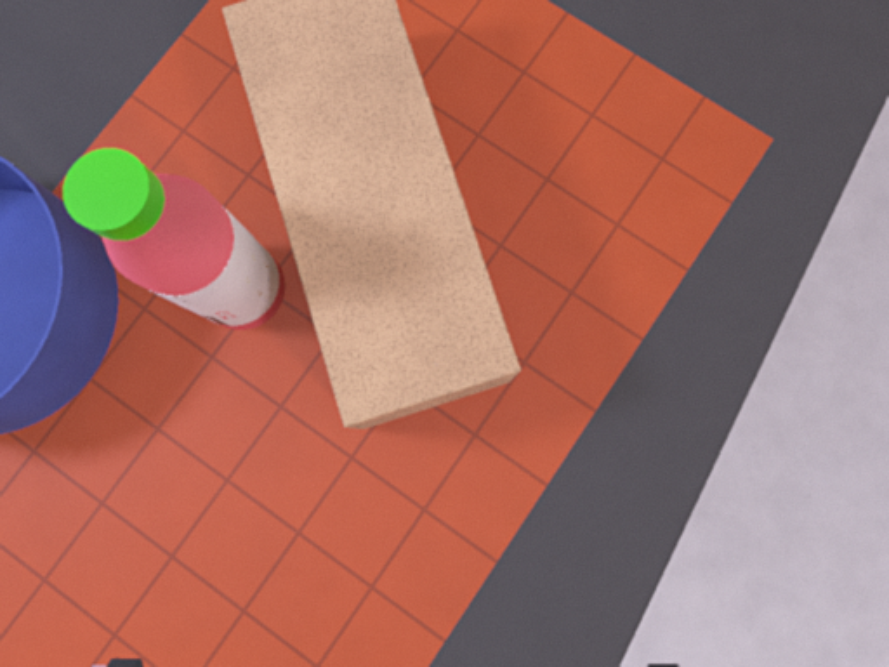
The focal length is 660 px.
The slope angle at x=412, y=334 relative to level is 0°.
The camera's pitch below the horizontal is 81°.
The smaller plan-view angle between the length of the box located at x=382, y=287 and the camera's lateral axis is 72°.
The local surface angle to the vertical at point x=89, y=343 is 4°.
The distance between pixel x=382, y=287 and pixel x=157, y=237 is 4.0 in.
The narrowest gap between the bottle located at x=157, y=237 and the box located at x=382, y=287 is 0.7 in.
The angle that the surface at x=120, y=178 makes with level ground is 0°.
